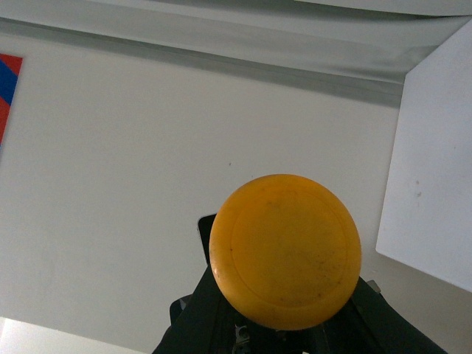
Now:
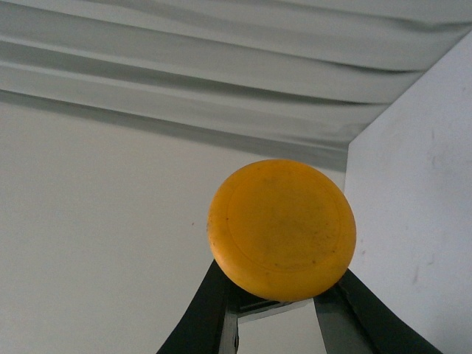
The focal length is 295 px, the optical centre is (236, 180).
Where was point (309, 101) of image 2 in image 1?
[368, 17]
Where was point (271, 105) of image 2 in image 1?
[321, 24]
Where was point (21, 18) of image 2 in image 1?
out of view
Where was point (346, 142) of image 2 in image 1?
[404, 73]
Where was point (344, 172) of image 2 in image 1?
[397, 108]
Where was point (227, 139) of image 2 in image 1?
[265, 71]
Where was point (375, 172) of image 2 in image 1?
[440, 105]
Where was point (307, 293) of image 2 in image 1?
on the gripper
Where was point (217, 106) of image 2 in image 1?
[257, 30]
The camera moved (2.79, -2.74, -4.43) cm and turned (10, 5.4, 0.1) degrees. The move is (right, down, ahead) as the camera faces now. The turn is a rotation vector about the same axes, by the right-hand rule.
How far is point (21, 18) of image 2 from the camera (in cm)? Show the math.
In image 1: out of view, so can't triangulate
Depth by eye ≈ 50.5 cm
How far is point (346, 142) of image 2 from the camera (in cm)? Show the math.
In image 1: (404, 73)
Lens distortion: small
Corrected for the turn = (404, 73) rotated by (-10, -5.4, -0.1) degrees = (362, 132)
Disparity in x = 362 − 346 = 16 px
Pixels from centre = 362 − 236 = 126 px
Depth = (focal length × move right − pixels from centre × move ahead) ÷ disparity = (295 × 2.79 − 126 × (-4.43)) ÷ 16 = (823.05 − (-558.18)) ÷ 16 = 1381.23 ÷ 16 = 86.3 cm
